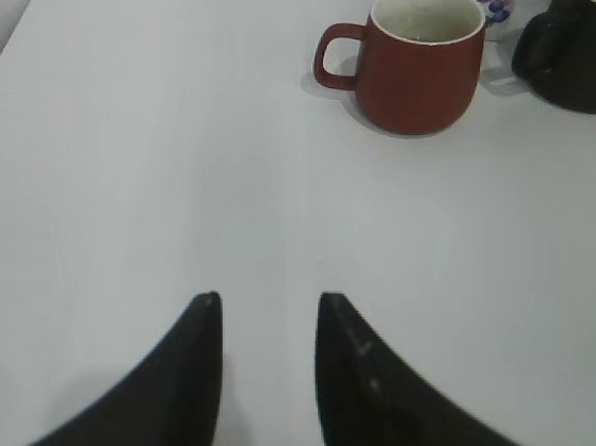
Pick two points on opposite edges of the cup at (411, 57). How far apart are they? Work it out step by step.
Actual size: about 11.7 cm
Edge pixels: (319, 44), (479, 68)
Size in pixels = sqrt((479 - 319)^2 + (68 - 44)^2) = 162 px
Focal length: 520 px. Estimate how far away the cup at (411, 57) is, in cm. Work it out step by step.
Depth = focal length * actual size / size in pixels = 520 * 11.7 / 162 = 37.6 cm
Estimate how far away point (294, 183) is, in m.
0.38
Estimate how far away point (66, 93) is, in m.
0.47
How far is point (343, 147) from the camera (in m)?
0.40
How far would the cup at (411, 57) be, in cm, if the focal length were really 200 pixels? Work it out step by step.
Depth = focal length * actual size / size in pixels = 200 * 11.7 / 162 = 14.4 cm
